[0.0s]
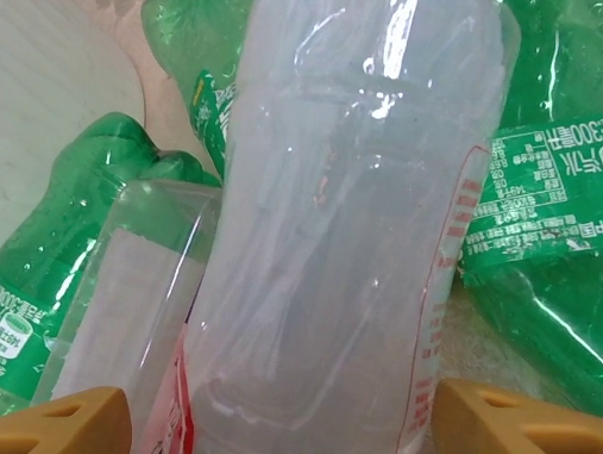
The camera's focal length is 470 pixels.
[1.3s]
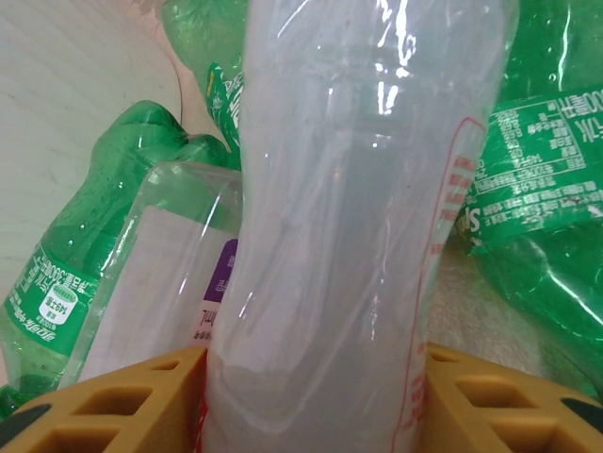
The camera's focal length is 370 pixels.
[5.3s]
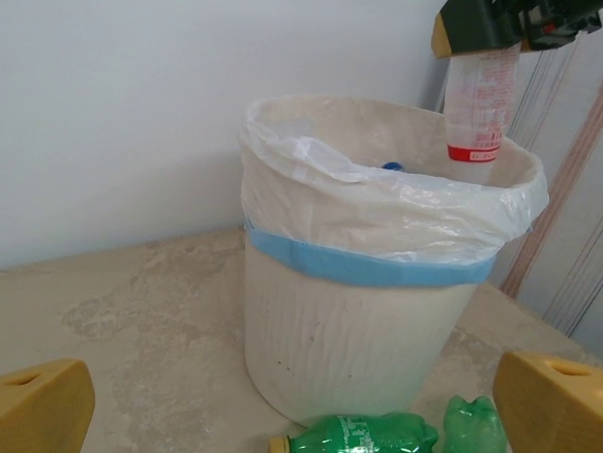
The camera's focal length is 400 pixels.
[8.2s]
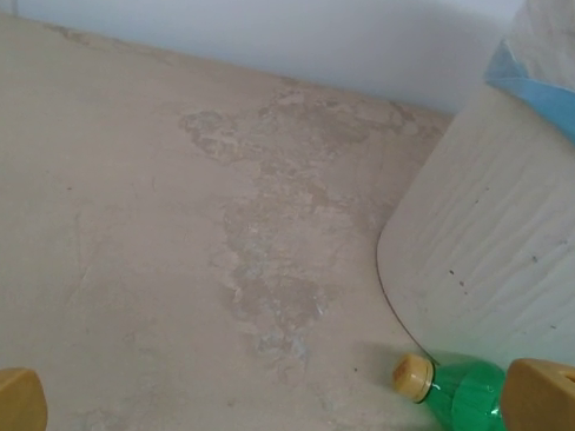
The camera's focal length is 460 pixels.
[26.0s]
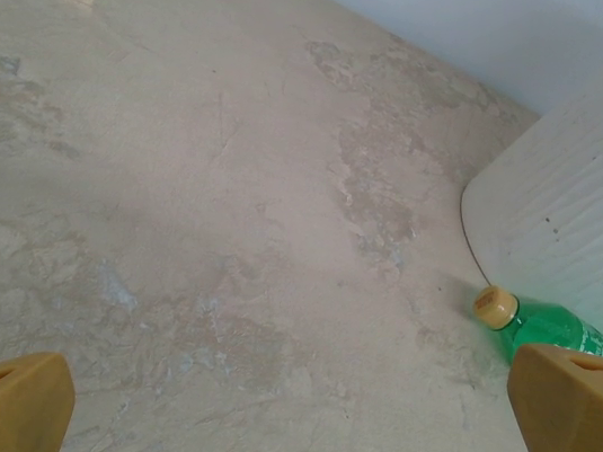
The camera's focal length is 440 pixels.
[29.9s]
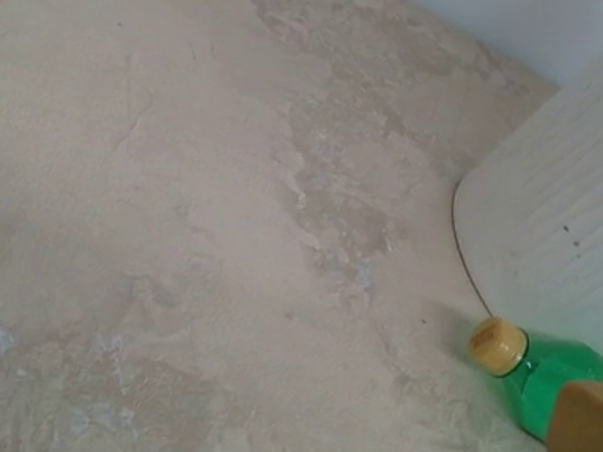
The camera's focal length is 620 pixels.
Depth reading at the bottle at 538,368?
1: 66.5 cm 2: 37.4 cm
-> 2
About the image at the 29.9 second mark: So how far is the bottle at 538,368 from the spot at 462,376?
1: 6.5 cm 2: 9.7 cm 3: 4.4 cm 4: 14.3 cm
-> 3
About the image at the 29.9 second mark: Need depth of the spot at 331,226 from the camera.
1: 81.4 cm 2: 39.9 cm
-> 2
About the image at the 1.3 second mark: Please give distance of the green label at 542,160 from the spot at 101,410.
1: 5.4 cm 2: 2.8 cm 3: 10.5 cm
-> 3
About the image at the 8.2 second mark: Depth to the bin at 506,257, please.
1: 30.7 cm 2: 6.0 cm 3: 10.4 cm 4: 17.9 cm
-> 1
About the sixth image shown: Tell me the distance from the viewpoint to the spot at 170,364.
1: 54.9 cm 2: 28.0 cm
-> 2
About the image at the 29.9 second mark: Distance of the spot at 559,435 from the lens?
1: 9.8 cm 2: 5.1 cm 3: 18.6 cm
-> 1
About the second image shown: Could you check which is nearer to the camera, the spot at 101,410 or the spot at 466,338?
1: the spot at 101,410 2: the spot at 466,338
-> 1
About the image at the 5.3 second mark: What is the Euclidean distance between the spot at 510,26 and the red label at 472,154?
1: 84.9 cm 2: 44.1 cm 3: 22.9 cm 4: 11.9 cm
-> 4
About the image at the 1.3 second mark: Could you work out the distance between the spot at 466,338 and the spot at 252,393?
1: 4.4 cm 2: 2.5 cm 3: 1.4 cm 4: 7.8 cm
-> 4
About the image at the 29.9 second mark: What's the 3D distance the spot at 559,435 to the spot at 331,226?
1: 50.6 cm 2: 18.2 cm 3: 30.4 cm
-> 3
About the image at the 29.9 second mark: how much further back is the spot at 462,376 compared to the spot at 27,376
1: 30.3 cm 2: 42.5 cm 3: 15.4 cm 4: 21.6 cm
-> 3
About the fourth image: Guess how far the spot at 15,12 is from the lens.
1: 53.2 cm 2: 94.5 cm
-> 1
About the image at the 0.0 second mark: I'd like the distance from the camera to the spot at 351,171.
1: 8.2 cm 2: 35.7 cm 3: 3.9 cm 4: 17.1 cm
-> 1
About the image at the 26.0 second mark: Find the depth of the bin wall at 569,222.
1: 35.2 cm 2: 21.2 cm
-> 1
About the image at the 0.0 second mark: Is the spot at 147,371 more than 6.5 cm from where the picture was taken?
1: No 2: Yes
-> 2
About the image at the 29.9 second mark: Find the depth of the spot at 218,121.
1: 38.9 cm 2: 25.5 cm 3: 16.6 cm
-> 1
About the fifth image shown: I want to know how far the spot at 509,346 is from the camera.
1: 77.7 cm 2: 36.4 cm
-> 2
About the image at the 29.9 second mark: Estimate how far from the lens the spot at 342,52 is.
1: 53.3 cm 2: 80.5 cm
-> 1
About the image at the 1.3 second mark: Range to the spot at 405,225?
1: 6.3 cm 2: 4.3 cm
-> 1
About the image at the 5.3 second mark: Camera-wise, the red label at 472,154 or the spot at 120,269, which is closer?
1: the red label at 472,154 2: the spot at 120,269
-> 1
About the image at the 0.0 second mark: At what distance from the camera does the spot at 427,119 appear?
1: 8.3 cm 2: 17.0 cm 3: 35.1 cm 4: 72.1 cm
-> 1
